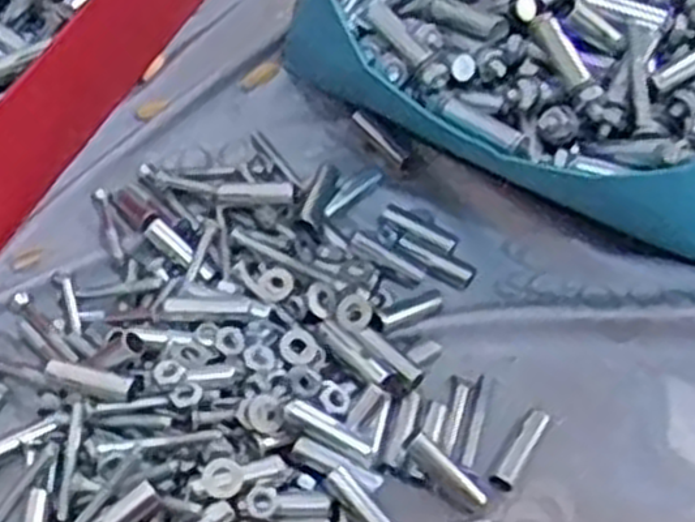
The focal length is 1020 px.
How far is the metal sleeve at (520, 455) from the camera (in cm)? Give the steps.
Edge pixels: (542, 410), (497, 488)
True size ~ 3.9 cm
Size in pixels = sqrt((542 - 497)**2 + (488 - 410)**2) = 90 px
Depth = focal length * true size / size in pixels = 1020 * 3.9 / 90 = 44.2 cm
